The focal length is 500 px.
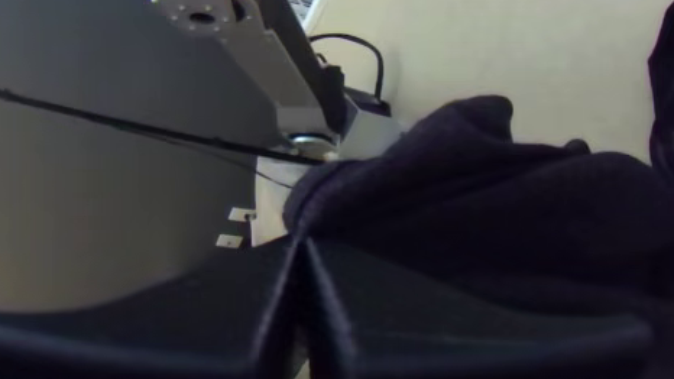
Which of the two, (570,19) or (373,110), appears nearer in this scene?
(570,19)

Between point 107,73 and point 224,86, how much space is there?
0.425 m

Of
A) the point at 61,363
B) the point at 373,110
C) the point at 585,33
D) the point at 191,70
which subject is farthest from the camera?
the point at 191,70

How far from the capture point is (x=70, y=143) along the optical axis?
1685 millimetres

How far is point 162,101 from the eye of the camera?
1.668m

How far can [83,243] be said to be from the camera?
76.87 inches

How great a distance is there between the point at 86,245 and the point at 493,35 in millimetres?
2007

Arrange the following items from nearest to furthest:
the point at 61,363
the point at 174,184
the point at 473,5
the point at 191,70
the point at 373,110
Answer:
1. the point at 61,363
2. the point at 473,5
3. the point at 373,110
4. the point at 191,70
5. the point at 174,184

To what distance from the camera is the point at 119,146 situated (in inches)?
69.76

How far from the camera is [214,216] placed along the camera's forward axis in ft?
7.051

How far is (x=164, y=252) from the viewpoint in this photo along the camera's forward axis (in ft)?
7.044

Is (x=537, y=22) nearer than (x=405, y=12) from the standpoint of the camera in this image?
Yes

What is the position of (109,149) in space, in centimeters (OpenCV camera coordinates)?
(-86.8, -13.4, 175.9)

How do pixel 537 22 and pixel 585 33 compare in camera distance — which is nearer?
pixel 585 33

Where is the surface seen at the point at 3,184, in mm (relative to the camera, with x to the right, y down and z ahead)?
(-1318, 25, 1663)

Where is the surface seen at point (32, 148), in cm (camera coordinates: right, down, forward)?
(-115.0, -12.2, 163.0)

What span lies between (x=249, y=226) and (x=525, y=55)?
6.506 feet

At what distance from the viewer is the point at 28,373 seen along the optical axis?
3.8 centimetres

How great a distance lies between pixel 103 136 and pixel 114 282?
778mm

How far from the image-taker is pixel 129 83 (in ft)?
5.174

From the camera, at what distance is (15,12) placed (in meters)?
1.285

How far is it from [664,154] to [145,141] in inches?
70.95

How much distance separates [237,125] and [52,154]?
2.422 feet
